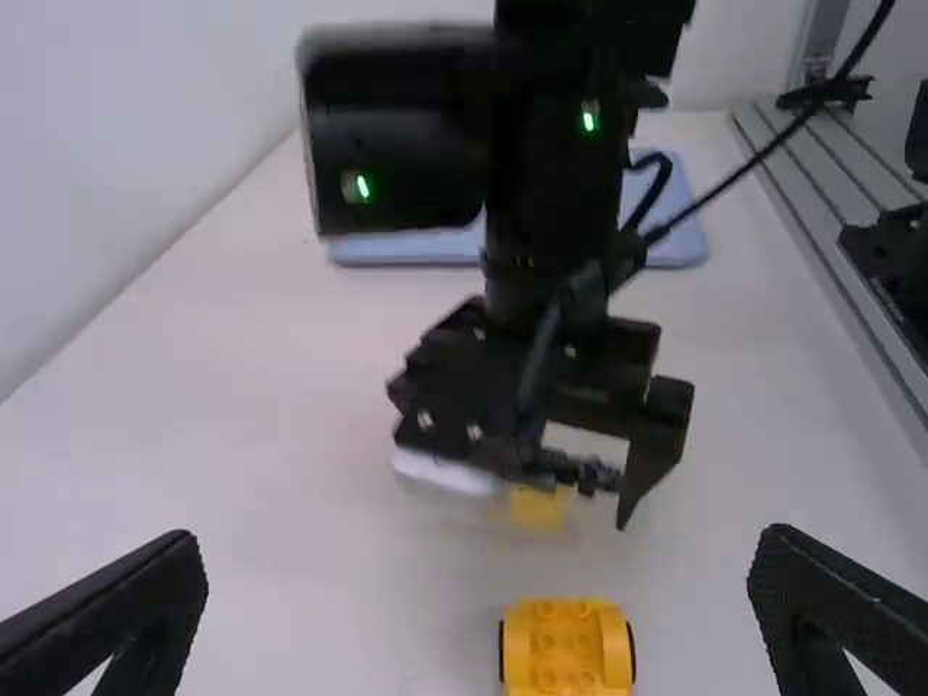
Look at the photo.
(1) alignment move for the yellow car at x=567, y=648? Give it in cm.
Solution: Right: 4.0 cm, then down: 15.8 cm
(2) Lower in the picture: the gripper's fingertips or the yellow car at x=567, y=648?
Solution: The yellow car at x=567, y=648
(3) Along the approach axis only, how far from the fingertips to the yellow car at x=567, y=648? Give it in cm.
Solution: ~9.8 cm
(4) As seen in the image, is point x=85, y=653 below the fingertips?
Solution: Yes
